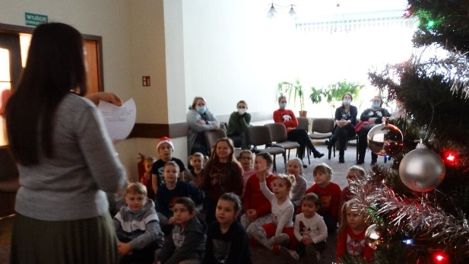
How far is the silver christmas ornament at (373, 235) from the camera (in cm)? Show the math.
Opposite edges: (371, 224), (374, 249)
Actual size ≈ 7.9 cm
Size in pixels = sqrt((374 - 371)^2 + (249 - 224)^2) = 25 px
Focal length ≈ 450 px
Distance = focal length * actual size / size in pixels = 450 * 7.9 / 25 = 142.2 cm
